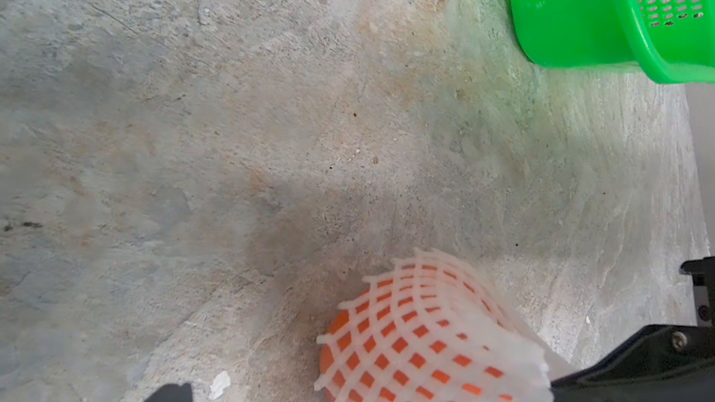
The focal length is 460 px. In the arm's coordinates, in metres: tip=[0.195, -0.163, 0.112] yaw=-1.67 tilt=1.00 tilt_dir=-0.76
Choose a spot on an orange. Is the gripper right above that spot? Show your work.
Orange: pixel (333, 351)
Going straight down, the gripper lands at: (209, 343)
Gap right in the image ≈ 0.040 m
Gap up in the image ≈ -0.004 m
Image right, in the arm's axes = (cos(yaw), sin(yaw)) = (cos(-1.67), sin(-1.67)) = (-0.099, -0.995)
Image up, in the arm's axes = (-sin(yaw), cos(yaw)) = (0.995, -0.099)
Move = gap right * image right + gap up * image up = 0.040 * (-0.099, -0.995) + (-0.004) * (0.995, -0.099) = (-0.008, -0.039) m
Target = tip + move = (0.195, -0.163) + (-0.008, -0.039) = (0.187, -0.202) m
Distance to move = sqrt((-0.008)^2 + (-0.039)^2) = 0.040 m
Lined up (within 0.02 m)? 0.040 >= 0.02, so no
